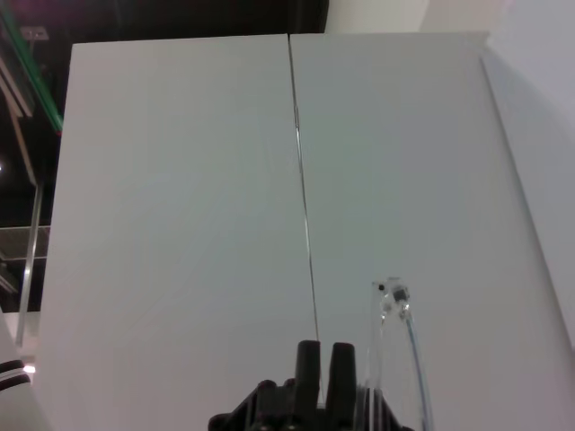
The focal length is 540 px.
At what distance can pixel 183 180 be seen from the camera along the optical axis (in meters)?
0.820

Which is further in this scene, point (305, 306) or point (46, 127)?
point (46, 127)

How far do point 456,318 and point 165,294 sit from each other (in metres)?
0.409

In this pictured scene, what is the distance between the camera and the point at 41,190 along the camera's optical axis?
11.958ft

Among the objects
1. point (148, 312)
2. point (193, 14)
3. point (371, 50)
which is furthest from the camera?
point (193, 14)

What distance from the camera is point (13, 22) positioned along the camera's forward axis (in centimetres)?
275.7

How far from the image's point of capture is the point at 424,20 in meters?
1.394

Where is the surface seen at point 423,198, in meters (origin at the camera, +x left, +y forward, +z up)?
(-0.199, 0.831, 0.027)

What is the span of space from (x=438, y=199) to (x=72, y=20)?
262.1 cm

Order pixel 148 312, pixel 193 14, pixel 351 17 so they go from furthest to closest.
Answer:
pixel 193 14 → pixel 351 17 → pixel 148 312

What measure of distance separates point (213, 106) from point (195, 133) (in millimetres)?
55

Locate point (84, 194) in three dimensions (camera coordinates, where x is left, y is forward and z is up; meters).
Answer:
(0.309, 0.807, 0.033)

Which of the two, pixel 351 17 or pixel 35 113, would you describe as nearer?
pixel 351 17

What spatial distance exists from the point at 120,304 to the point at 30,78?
2.641m

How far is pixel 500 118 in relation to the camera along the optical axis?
88.7 centimetres

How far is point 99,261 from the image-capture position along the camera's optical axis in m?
0.770

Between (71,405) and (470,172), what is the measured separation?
0.656 m

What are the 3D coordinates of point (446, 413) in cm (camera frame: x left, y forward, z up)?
(-20.3, 72.6, -26.1)

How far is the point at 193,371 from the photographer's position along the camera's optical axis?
2.379 ft

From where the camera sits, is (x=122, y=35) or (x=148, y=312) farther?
(x=122, y=35)

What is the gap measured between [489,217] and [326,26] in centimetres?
198.8

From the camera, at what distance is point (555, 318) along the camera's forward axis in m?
0.772

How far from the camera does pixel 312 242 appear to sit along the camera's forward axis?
79.7cm
